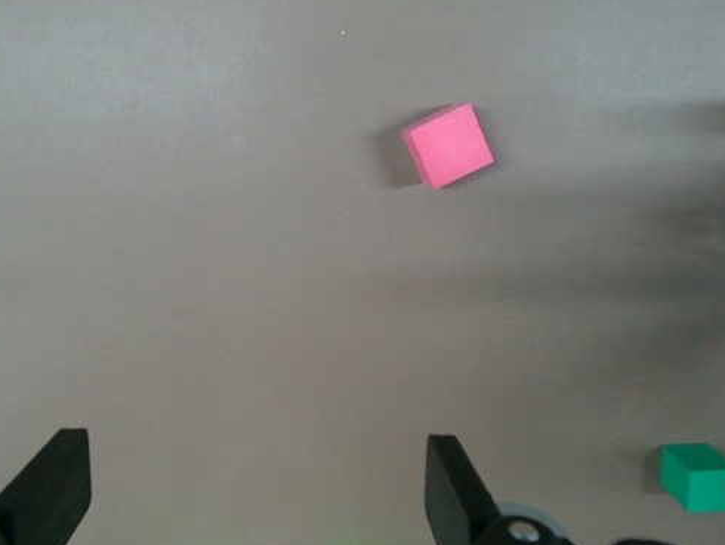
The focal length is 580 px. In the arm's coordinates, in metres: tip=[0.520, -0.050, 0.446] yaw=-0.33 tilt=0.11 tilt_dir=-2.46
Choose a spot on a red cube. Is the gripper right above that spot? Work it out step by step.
Red cube: pixel (447, 145)
Where the gripper would land: (309, 230)
Gap right in the picture ~ 0.129 m
Gap up in the picture ~ 0.086 m
Picture right, in the arm's axes = (cos(yaw), sin(yaw)) = (cos(-0.33), sin(-0.33)) = (0.946, -0.324)
Picture up, in the arm's axes = (-sin(yaw), cos(yaw)) = (0.324, 0.946)
Move = gap right * picture right + gap up * picture up = 0.129 * (0.946, -0.324) + 0.086 * (0.324, 0.946) = (0.150, 0.040) m
New position = tip + move = (0.520, -0.050) + (0.150, 0.040) = (0.670, -0.010) m
Distance to move = sqrt(0.150**2 + 0.040**2) = 0.155 m
Lined up (within 0.02 m)? 0.155 >= 0.02, so no
